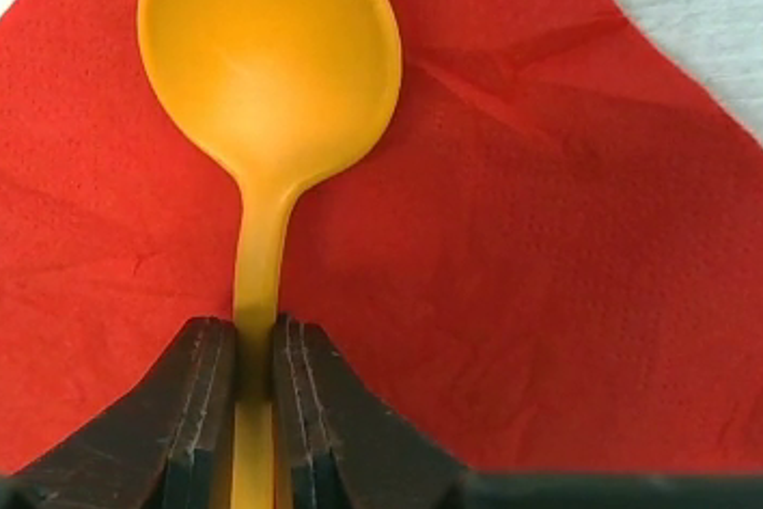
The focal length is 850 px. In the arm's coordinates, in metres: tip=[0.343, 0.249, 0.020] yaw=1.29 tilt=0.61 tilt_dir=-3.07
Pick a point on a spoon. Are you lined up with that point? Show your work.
Spoon: pixel (268, 35)
Spot straight below the gripper: (239, 328)
Gap right in the image ≈ 0.004 m
Gap up in the image ≈ 0.050 m
Image right, in the arm's axes = (cos(yaw), sin(yaw)) = (cos(1.29), sin(1.29)) = (0.277, 0.961)
Image up, in the arm's axes = (-sin(yaw), cos(yaw)) = (-0.961, 0.277)
Move = gap right * image right + gap up * image up = 0.004 * (0.277, 0.961) + 0.050 * (-0.961, 0.277) = (-0.047, 0.018) m
Goal = tip + move = (0.343, 0.249) + (-0.047, 0.018) = (0.296, 0.267) m
Length of the move = sqrt((-0.047)^2 + 0.018^2) = 0.050 m
Lined up (within 0.02 m)? 0.050 >= 0.02, so no
